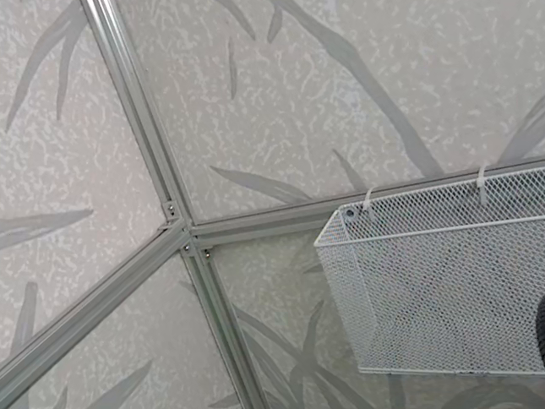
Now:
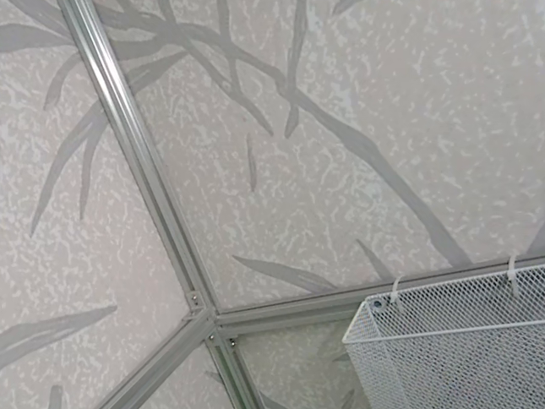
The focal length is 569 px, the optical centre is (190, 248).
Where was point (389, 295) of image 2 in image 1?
[362, 204]
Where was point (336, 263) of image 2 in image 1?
[312, 173]
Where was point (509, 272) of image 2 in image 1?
[478, 180]
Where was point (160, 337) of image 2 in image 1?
[136, 244]
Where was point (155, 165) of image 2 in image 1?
[134, 70]
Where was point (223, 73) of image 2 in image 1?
out of view
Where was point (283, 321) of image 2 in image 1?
[257, 232]
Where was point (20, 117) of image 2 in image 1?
out of view
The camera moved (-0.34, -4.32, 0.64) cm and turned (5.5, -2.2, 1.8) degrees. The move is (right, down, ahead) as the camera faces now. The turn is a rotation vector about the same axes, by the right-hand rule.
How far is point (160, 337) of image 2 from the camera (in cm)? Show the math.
In image 1: (136, 244)
Lens distortion: small, but non-square pixels can throw off triangulation
Estimated depth: about 82.4 cm
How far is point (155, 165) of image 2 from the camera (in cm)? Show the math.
In image 1: (134, 70)
Lens distortion: small, but non-square pixels can throw off triangulation
Estimated depth: about 83.2 cm
